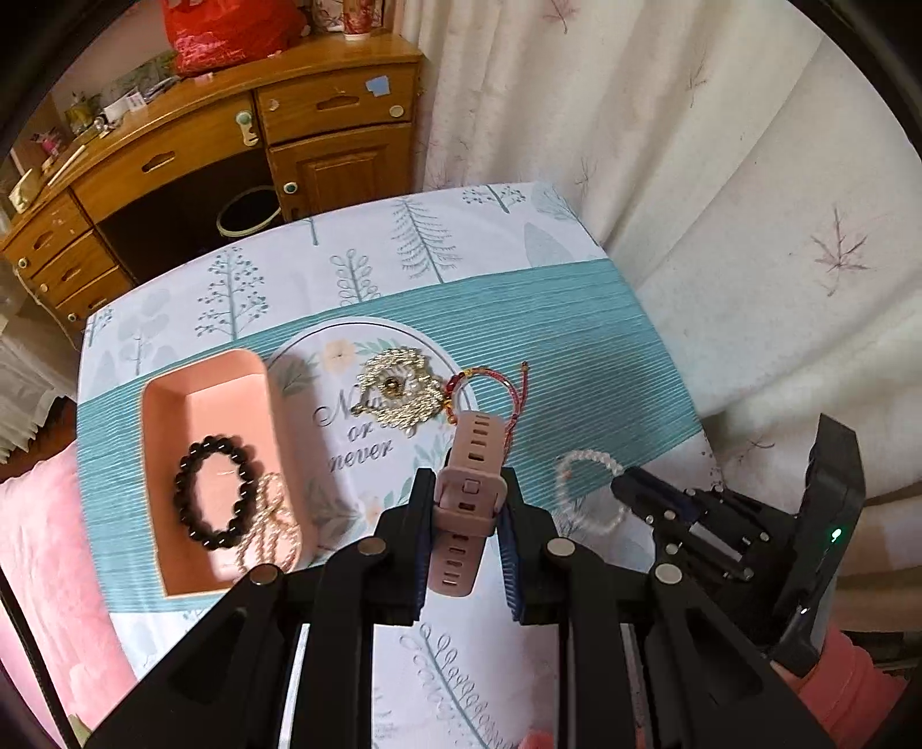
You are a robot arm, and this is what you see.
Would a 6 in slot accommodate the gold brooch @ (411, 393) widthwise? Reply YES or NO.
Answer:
YES.
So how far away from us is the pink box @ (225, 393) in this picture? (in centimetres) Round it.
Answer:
27 cm.
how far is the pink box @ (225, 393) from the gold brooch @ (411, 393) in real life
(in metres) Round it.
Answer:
0.17 m.
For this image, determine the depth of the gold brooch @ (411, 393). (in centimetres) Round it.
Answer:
29 cm.
